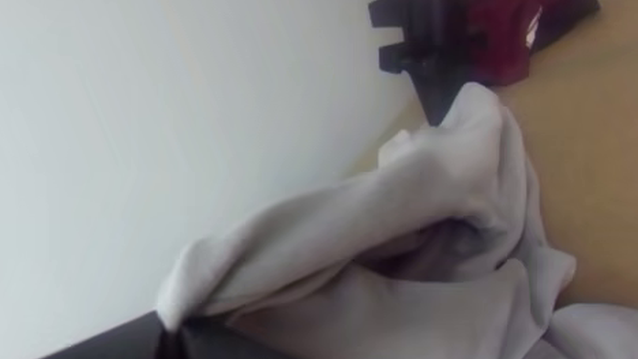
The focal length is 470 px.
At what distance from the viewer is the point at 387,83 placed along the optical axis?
95.9 centimetres

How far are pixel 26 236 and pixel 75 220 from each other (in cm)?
7.1

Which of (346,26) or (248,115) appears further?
(346,26)

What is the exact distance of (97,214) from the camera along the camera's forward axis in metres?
0.580

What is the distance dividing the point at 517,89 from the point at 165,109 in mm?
502

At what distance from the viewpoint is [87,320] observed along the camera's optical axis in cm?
55.2

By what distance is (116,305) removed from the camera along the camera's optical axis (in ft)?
1.898

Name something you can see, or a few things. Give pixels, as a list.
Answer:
- t-shirt [394,300]

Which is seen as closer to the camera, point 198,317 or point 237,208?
point 198,317

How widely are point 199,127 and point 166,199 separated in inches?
4.83

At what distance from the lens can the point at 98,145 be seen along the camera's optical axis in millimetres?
592

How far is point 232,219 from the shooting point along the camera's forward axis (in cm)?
70.2

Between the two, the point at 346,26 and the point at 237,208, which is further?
the point at 346,26

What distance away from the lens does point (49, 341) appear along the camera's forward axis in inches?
20.33

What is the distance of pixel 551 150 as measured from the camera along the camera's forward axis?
16.74 inches

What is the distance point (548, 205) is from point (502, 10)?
1.252 ft

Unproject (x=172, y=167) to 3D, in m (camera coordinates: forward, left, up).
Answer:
(0.653, 0.210, 0.018)

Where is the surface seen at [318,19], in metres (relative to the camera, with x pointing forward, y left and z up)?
(0.870, -0.011, 0.302)
